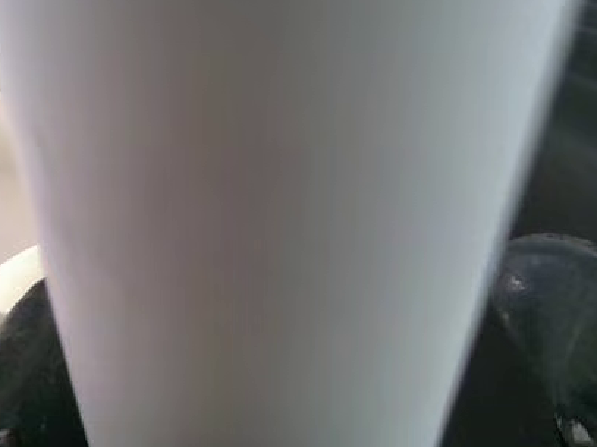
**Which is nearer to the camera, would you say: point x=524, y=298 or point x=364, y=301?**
Point x=364, y=301

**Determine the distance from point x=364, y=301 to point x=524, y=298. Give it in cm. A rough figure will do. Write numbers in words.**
Three centimetres

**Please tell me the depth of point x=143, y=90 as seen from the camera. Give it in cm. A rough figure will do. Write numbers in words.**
Five centimetres

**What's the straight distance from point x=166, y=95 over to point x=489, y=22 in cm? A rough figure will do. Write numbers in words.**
Three centimetres

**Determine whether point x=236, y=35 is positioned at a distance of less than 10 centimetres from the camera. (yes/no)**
Yes

